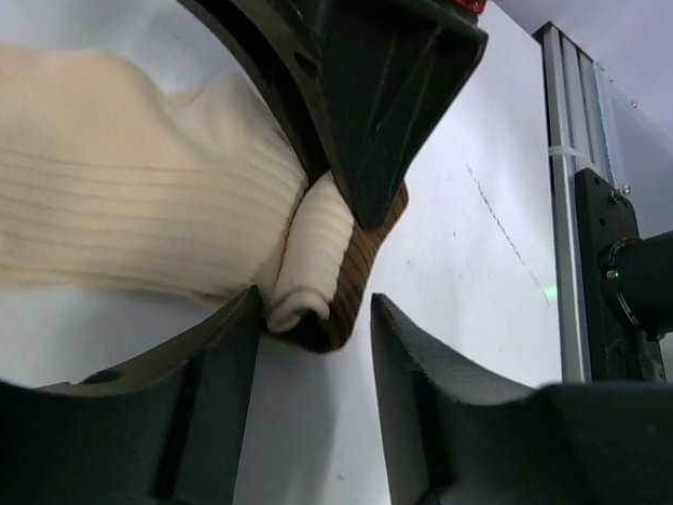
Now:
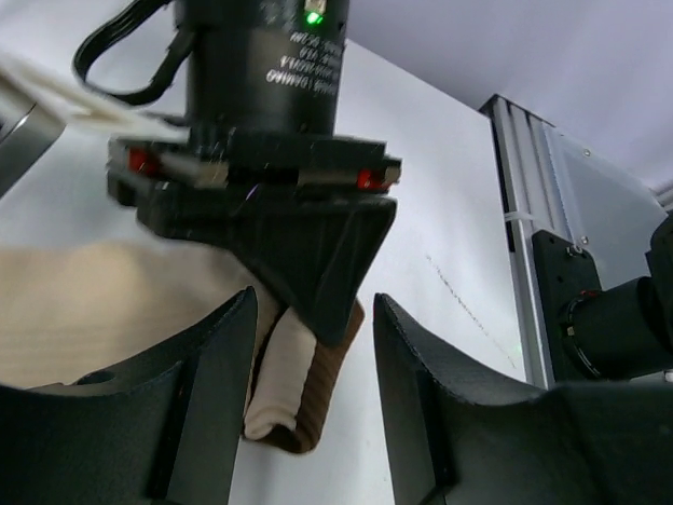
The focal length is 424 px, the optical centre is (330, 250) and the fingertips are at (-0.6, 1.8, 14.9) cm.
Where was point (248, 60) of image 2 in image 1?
out of view
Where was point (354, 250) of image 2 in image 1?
[416, 106]
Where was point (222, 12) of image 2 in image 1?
out of view
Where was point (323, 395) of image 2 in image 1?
[357, 284]
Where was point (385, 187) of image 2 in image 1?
[475, 11]
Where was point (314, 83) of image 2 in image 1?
out of view
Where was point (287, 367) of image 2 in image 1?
[320, 241]
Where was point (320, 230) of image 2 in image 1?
[387, 56]
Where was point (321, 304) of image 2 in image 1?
[368, 170]
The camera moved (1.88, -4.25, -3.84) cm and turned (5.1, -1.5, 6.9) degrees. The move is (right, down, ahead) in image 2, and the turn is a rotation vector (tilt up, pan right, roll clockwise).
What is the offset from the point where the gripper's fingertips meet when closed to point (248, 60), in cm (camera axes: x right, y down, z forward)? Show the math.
Same point in image 1: out of view, so can't triangulate
Depth by eye ~ 13.3 cm
Right of the camera = (x - centre x) * depth / focal length = (248 - 330) * 13.3 / 424 = -2.6 cm
Down from the camera = (y - centre y) * depth / focal length = (60 - 250) * 13.3 / 424 = -6.0 cm
Offset = (right, down, depth) - fingertips = (-2.6, -6.0, 13.3) - (-0.6, 1.8, 14.9) = (-2.0, -7.8, -1.6) cm
Is that point where the fingertips would close? no
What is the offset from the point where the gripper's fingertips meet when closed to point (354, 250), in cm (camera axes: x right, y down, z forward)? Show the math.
Same point in image 1: (416, 106)
Lens distortion: small
With the camera's turn undone = (416, 106) rotated by (-5.1, 1.5, -6.9) degrees = (410, 137)
Shift in y = 137 - 250 = -113 px
Pixels from centre = 137 - 250 = -113 px
Depth = (focal length * move down - pixels from centre * move ahead) / shift = (424 * (-4.25) - (-113) * (-3.84)) / (-113) = (-1802 - 433.92) / (-113) = -2235.92 / (-113) = 19.8 cm
Right of the camera = (x - centre x) * depth / focal length = (354 - 330) * 19.8 / 424 = 1.1 cm
Down from the camera = (y - centre y) * depth / focal length = (250 - 250) * 19.8 / 424 = 0.0 cm
Offset = (right, down, depth) - fingertips = (1.1, 0.0, 19.8) - (-0.6, 1.8, 14.9) = (1.7, -1.8, 4.9) cm
Is that point where the fingertips would close? no
